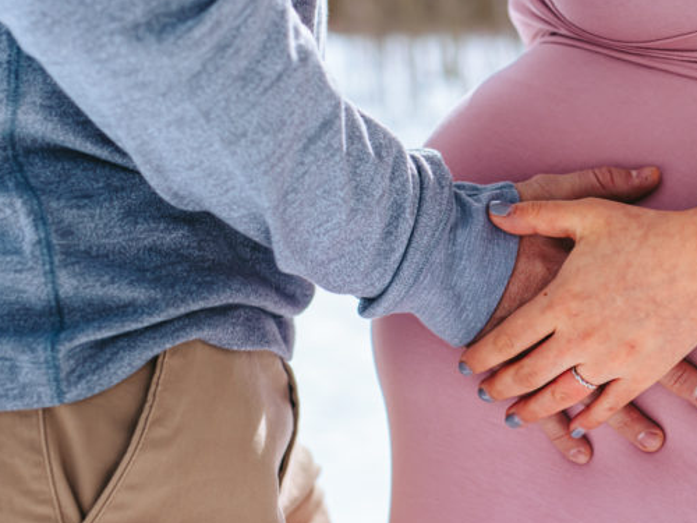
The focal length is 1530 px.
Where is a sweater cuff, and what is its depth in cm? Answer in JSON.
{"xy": [462, 268], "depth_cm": 82.2}
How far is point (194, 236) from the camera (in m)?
0.787
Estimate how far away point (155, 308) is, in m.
0.756
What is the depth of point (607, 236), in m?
0.835
